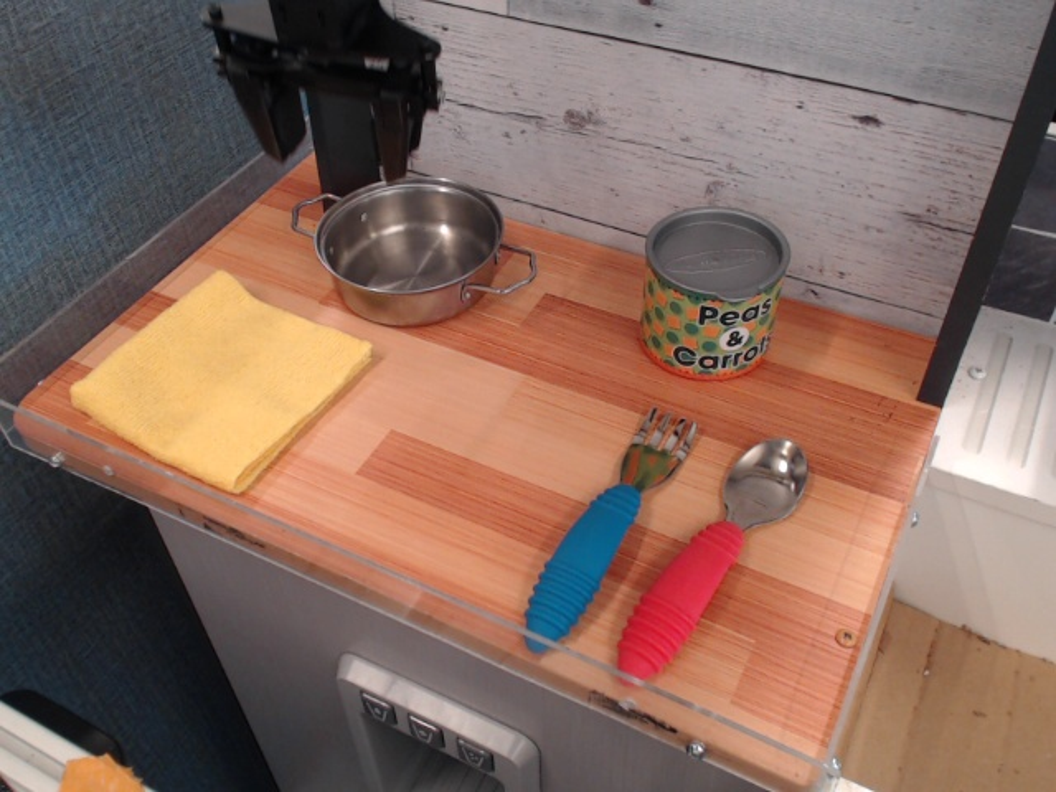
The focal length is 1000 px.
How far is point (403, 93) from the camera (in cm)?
41.3
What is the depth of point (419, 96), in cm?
41.9
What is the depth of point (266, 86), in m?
0.43
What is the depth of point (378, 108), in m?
0.42
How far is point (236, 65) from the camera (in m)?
0.42
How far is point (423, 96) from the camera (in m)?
0.42
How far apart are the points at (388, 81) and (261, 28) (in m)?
0.06
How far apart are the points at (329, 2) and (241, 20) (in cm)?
5.3
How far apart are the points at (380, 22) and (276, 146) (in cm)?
7.8
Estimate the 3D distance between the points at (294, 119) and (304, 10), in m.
0.08
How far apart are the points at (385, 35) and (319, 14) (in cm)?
3.0
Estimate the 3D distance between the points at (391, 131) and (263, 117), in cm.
6.1
